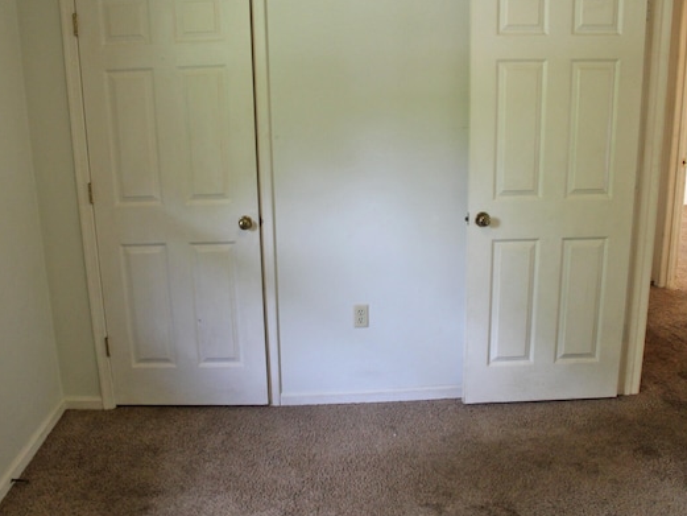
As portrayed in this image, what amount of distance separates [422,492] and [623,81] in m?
1.91

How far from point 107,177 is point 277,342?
1.10 meters

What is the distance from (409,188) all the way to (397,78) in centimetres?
49

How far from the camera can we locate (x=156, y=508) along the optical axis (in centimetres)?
196

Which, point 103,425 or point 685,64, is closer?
point 103,425

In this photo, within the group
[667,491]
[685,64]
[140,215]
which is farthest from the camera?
[685,64]

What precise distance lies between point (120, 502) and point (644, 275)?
246 centimetres

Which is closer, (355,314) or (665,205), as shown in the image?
(355,314)

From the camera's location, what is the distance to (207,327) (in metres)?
2.58

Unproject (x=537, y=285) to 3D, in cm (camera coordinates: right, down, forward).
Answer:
(90, 13, 256)

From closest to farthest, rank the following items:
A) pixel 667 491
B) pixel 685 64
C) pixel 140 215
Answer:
1. pixel 667 491
2. pixel 140 215
3. pixel 685 64

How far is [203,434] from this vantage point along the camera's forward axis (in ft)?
7.97

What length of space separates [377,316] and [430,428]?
0.56 m

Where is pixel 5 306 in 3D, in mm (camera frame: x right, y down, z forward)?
(-1348, 195, 2122)

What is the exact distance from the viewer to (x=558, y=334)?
262 cm

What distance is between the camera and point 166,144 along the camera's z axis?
2402 millimetres

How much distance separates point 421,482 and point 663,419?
1.23 metres

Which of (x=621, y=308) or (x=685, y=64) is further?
(x=685, y=64)

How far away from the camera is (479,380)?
8.63 ft

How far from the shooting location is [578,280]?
257 cm

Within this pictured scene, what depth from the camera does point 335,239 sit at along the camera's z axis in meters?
2.55

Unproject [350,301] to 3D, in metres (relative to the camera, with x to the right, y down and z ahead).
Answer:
(0.03, 0.21, 2.61)

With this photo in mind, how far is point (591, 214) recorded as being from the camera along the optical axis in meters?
2.50
